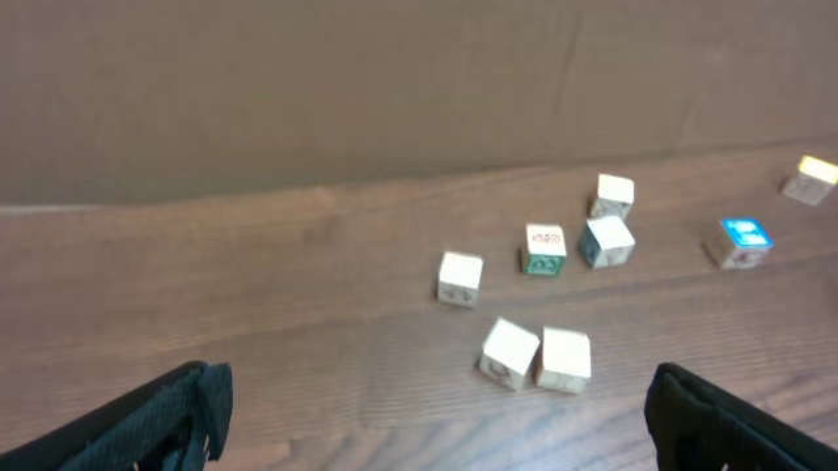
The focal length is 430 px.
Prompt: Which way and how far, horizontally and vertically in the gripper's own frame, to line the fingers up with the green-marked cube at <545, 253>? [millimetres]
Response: 101 mm to the right and 91 mm down.

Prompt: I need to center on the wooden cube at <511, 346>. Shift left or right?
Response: Right.

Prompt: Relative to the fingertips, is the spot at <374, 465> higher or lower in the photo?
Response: Lower.

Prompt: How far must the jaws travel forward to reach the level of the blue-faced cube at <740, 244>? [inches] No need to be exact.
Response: About 9 in.

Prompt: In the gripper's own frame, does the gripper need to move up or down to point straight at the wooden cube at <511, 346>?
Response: Down.

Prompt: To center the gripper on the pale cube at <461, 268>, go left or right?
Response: Right.

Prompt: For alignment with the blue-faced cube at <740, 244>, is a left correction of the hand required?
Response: No.

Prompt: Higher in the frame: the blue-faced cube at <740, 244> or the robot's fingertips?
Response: The blue-faced cube at <740, 244>.

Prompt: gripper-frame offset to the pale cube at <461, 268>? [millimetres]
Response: 32 mm to the right, 97 mm down and 218 mm forward.

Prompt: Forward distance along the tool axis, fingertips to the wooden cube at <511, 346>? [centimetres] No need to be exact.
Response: About 16 cm.

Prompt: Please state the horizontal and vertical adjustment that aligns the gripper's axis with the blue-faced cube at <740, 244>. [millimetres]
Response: 262 mm to the right and 85 mm down.

